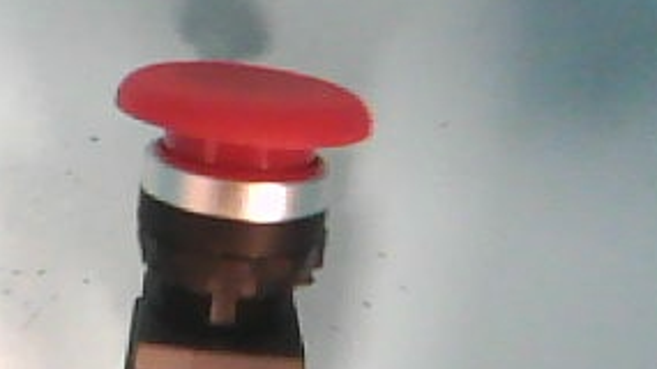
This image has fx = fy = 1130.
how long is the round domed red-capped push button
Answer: Roughly 3.5 centimetres.
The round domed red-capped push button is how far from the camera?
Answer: Roughly 15.5 centimetres.
